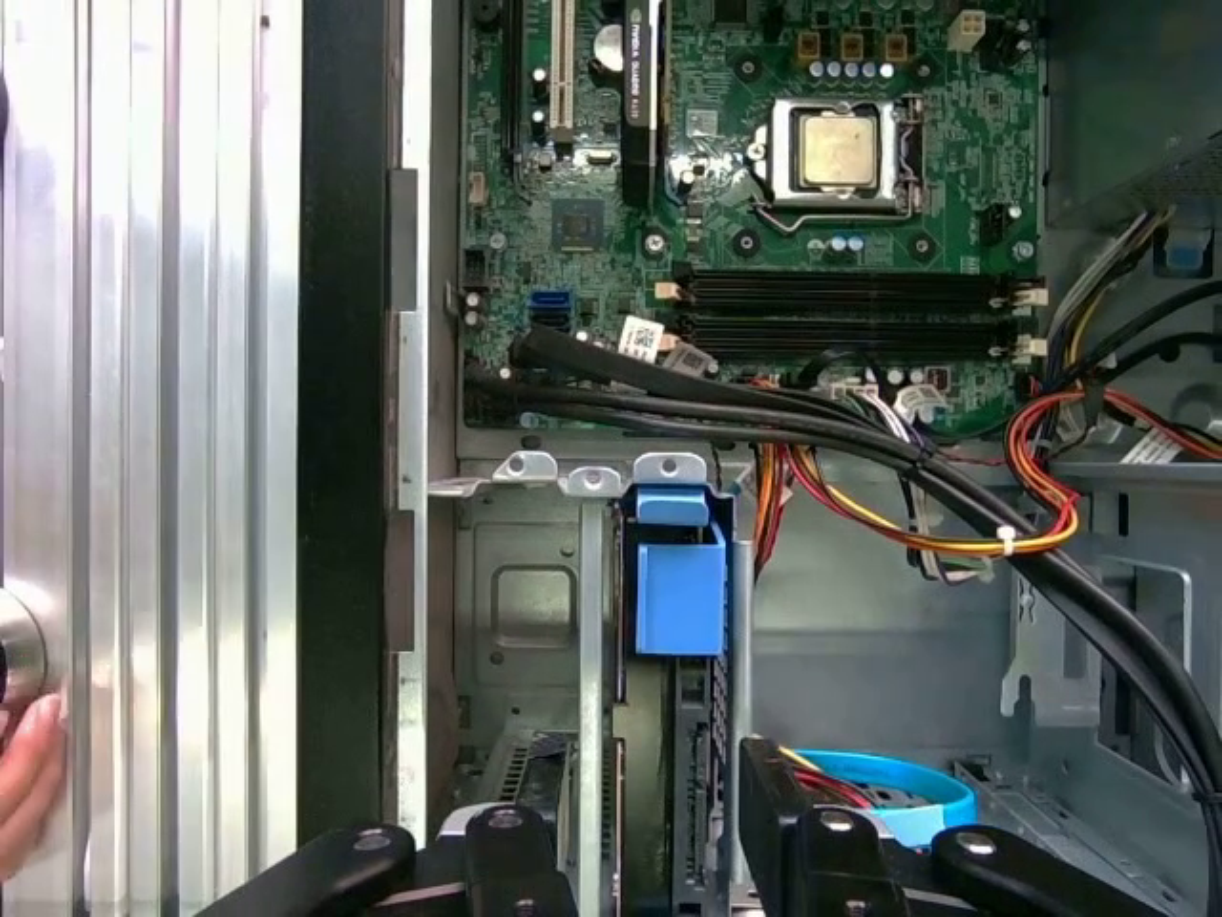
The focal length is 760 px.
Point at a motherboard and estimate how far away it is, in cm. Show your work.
Location: (722, 190)
Edges: (466, 216), (1037, 216)
Size in the image = 1037 - 466 = 571 px
Actual size: about 24.3 cm
Distance from the camera = focal length * actual size / size in the image = 760 * 24.3 / 571 = 32.3 cm
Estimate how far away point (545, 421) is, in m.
0.317
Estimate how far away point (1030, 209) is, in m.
0.319
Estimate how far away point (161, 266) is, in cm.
33.5
